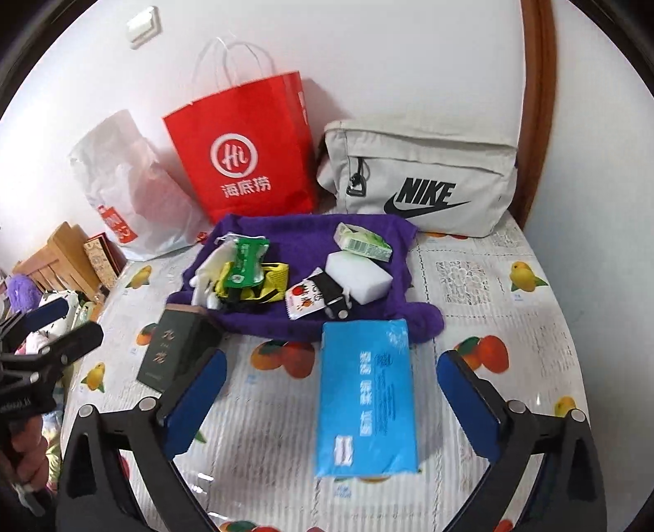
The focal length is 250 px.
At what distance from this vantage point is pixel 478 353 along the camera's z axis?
0.257 meters

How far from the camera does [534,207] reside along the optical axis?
1.505ft

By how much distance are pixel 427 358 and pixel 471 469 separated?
0.481 feet

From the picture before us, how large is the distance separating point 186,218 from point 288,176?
0.769 feet

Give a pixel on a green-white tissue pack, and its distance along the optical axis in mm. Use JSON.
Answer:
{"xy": [362, 241], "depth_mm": 333}

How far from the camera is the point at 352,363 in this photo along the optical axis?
223 millimetres

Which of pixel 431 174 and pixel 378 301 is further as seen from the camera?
pixel 431 174

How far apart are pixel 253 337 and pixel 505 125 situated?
65.1cm

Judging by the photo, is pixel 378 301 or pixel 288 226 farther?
pixel 288 226

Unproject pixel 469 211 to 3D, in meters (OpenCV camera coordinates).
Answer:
(0.231, -0.092, 0.362)

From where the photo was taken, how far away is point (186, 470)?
0.197 meters

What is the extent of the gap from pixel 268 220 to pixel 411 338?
31.1 centimetres

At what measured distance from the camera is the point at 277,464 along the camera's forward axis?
20.7 cm

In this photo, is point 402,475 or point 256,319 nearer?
point 402,475

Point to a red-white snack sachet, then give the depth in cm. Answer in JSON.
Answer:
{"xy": [302, 301], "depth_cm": 32.8}

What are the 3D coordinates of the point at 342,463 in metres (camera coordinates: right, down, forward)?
(0.012, 0.160, 0.162)

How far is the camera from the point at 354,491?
0.177m

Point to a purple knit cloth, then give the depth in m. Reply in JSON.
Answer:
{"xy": [302, 233], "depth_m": 0.441}

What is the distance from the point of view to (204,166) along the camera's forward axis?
40.0cm

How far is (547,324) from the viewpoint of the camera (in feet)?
0.843
